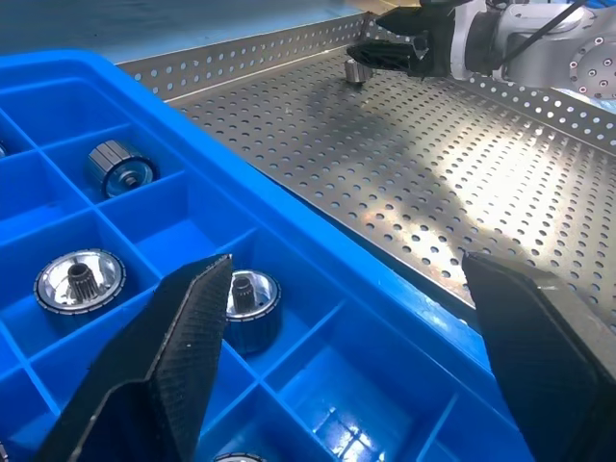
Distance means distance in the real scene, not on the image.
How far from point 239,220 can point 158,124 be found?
0.070 metres

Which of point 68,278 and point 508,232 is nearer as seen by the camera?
point 68,278

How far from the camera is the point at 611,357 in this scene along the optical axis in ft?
0.194

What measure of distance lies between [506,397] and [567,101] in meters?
0.499

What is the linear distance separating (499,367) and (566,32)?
0.309 meters

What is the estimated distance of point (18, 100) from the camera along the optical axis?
0.701 ft

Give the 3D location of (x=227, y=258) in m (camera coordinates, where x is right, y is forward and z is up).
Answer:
(-0.021, 0.099, -0.006)

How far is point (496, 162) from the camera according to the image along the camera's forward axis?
1.229 feet

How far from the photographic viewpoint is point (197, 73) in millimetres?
344

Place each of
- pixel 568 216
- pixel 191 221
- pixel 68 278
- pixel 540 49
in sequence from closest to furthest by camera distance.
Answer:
pixel 68 278 → pixel 191 221 → pixel 540 49 → pixel 568 216

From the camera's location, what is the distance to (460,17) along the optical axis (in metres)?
0.306

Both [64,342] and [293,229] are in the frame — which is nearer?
[64,342]

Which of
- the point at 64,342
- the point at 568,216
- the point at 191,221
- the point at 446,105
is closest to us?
the point at 64,342

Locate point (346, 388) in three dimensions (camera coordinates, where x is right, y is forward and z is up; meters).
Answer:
(0.017, 0.169, -0.069)

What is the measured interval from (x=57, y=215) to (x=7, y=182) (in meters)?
0.027

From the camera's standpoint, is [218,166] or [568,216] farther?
[568,216]

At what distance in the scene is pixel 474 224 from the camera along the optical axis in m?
0.293

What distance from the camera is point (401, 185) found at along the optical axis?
31.0cm

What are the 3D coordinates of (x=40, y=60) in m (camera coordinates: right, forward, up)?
(-0.155, 0.216, 0.102)

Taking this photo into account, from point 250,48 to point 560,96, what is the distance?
0.372 metres

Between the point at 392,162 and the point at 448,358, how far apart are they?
23.0cm

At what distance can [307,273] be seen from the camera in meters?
0.168

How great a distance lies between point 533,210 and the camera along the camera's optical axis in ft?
1.069
